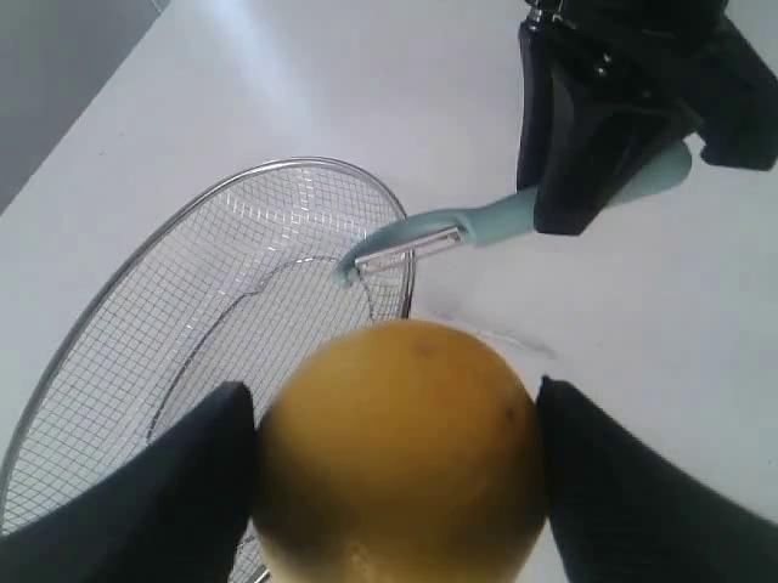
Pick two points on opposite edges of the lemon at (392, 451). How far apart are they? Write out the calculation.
Real size ≈ 5.0 cm
Edges: (260, 451), (541, 451)
Size in the image = 541 - 260 = 281 px
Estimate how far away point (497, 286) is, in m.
0.391
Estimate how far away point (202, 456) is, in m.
0.089
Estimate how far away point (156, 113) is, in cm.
57.2
